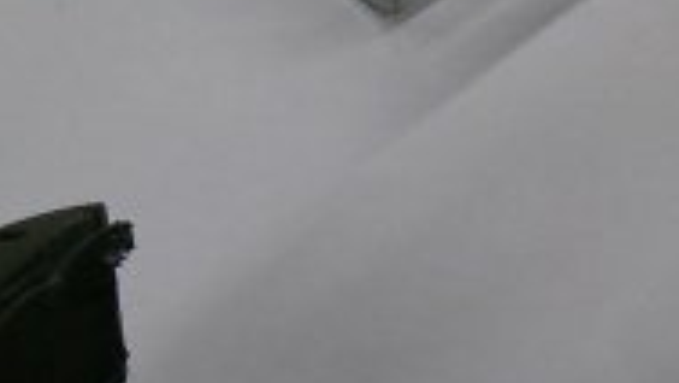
Order the spot at pixel [669, 261] and the spot at pixel [337, 146] by distance to the camera: which is closest?
a) the spot at pixel [669, 261] b) the spot at pixel [337, 146]
Answer: a
Order the spot at pixel [641, 218] and the spot at pixel [63, 186] by distance to the camera: which is closest?
a) the spot at pixel [63, 186] b) the spot at pixel [641, 218]
Answer: b
How far off is the spot at pixel [251, 164] from whoever took this picture?
a) 0.356 meters b) 0.196 meters c) 0.108 meters d) 0.645 meters
Answer: b
What's the spatial distance between the spot at pixel [337, 146] and the spot at pixel [251, 164]?
a) 0.021 meters b) 0.047 meters c) 0.101 meters d) 0.219 meters
Answer: a
